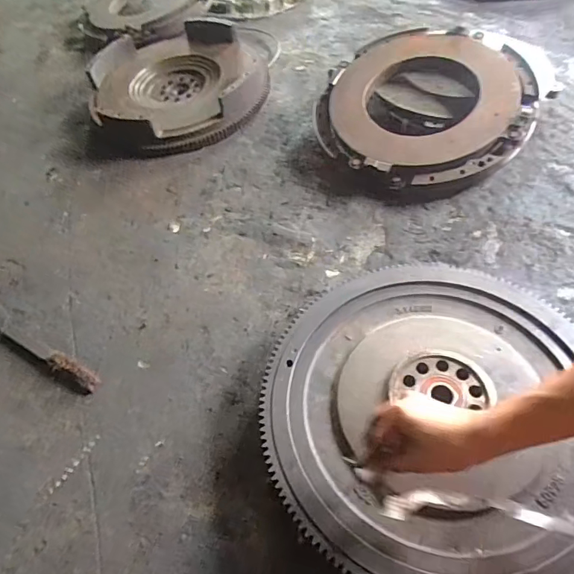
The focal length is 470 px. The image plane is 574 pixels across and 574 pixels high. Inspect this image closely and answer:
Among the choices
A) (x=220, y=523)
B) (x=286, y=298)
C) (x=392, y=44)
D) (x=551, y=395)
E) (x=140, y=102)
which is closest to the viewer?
(x=551, y=395)

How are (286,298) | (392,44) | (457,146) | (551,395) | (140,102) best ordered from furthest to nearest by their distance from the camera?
(140,102)
(392,44)
(457,146)
(286,298)
(551,395)

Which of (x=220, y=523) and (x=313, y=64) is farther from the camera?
(x=313, y=64)

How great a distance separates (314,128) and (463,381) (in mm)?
694

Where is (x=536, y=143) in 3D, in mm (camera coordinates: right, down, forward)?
(542, -312, 1011)

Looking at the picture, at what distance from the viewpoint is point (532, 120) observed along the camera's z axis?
924 mm

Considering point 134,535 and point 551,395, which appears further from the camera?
point 134,535

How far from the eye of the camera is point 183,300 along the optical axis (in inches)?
33.49

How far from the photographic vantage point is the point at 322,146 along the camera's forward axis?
1.05m

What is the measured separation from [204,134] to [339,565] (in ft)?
3.08

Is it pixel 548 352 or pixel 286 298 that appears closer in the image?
pixel 548 352

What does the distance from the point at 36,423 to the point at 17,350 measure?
0.15m

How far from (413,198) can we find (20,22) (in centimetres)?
152.0

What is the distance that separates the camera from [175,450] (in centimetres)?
67.7

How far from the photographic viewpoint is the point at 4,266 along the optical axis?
0.94m

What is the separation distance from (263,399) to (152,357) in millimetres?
230

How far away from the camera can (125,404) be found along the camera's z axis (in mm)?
727

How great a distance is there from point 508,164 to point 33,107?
1258 mm

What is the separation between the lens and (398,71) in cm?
108.5

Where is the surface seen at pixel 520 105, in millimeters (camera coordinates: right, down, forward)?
(461, -359, 921)

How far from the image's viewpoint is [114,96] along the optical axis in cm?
121.8

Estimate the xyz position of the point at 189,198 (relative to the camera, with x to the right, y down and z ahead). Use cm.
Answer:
(-21.3, -19.4, 101.9)

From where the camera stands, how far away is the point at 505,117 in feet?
3.07
